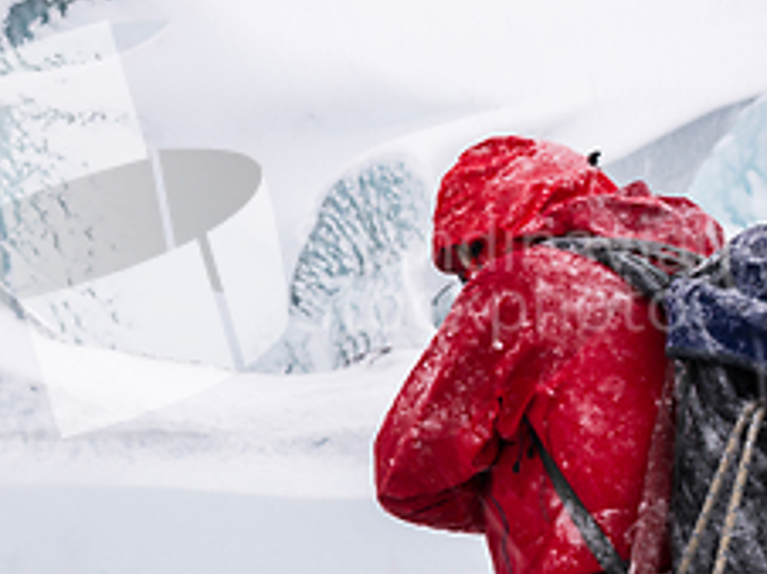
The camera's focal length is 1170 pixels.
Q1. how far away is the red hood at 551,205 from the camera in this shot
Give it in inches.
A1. 62.5 inches

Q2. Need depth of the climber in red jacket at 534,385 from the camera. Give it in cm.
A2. 145.5 centimetres

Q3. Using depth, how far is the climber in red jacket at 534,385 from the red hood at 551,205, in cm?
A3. 26.7 centimetres

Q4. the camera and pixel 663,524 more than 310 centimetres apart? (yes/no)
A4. no

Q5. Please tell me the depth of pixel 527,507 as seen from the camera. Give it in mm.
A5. 1474 millimetres

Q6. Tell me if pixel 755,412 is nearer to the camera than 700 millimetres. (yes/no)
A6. no

